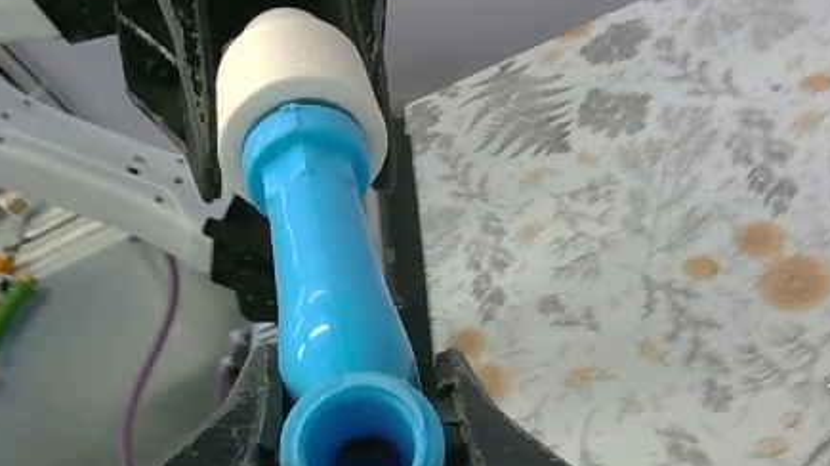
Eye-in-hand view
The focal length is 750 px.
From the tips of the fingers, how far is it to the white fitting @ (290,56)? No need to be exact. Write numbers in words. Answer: Sixty-nine millimetres.
